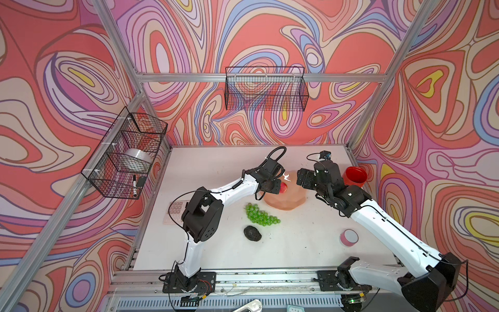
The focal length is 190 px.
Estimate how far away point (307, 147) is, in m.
1.258
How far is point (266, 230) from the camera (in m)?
0.887
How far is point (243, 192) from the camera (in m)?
0.611
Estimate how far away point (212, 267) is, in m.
0.831
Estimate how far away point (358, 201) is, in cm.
51.6
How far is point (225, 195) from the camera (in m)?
0.549
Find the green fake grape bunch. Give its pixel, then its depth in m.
(254, 213), 0.878 m
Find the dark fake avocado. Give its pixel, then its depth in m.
(250, 232), 0.828 m
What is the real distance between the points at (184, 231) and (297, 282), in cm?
52.4
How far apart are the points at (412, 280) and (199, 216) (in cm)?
54.2
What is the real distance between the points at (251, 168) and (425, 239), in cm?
72.5
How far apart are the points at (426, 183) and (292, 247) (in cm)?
58.0
